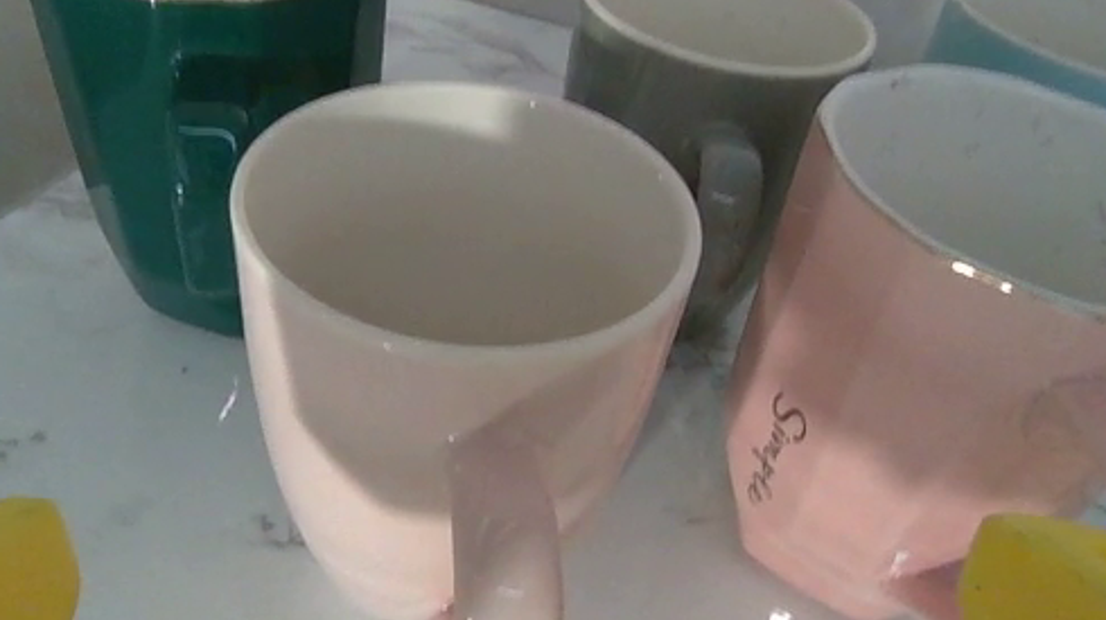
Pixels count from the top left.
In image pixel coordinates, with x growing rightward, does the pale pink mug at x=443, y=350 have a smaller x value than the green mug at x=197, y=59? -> No
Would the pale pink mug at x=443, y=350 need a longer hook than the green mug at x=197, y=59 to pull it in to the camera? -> No
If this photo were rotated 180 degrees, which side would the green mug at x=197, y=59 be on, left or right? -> Right
